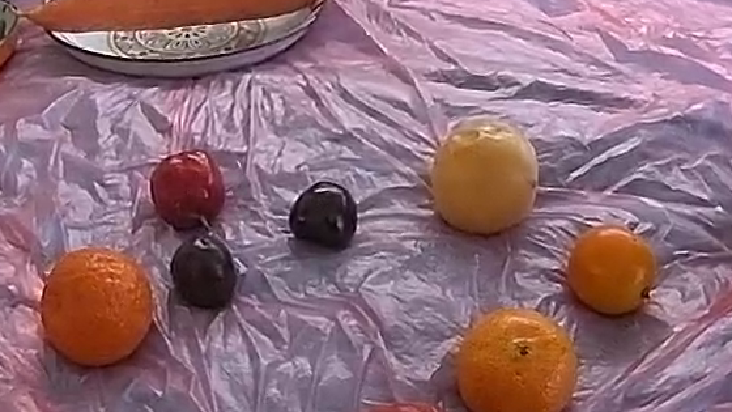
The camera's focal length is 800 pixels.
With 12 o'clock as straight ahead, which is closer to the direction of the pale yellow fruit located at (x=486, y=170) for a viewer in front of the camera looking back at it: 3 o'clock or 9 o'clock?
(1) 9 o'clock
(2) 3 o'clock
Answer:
1
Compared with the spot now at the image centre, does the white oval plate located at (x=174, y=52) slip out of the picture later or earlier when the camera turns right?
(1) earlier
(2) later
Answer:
1
